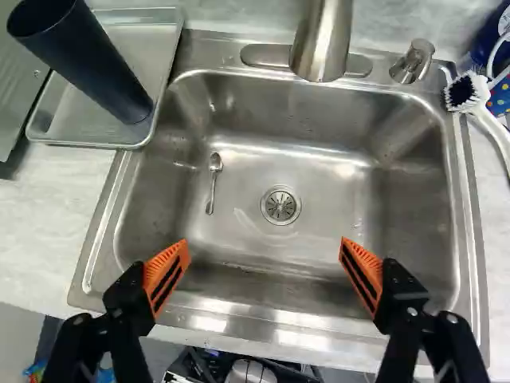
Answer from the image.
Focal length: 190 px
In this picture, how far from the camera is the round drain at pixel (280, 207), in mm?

Its depth is about 533 mm.

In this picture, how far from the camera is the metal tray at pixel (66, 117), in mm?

Its depth is about 347 mm.

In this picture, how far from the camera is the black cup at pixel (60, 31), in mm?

Its depth is about 186 mm.

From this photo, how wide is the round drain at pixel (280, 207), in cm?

Maybe 10.9 cm.

